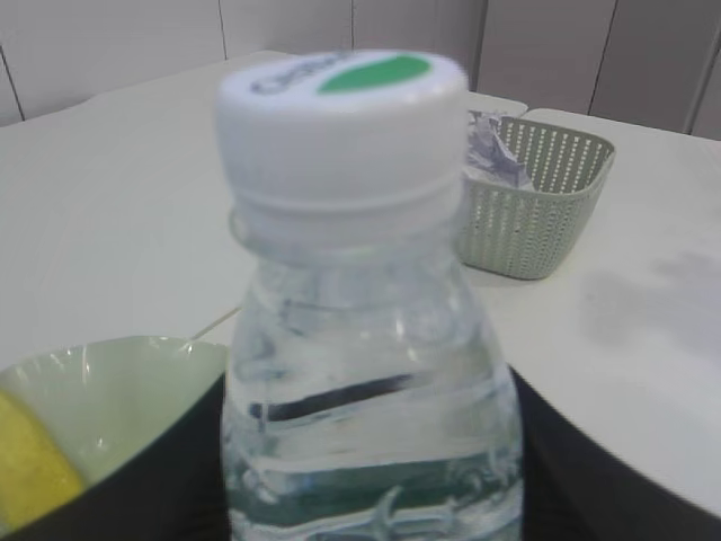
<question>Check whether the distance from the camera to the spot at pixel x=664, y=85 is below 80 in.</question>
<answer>Yes.</answer>
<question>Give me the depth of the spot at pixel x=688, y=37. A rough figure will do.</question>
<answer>63 in.</answer>
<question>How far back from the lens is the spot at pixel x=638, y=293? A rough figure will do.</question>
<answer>19 in.</answer>
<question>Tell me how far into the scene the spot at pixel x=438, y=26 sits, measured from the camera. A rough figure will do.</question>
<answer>67 in.</answer>
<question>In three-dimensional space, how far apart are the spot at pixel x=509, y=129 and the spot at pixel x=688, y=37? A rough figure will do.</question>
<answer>54 in.</answer>
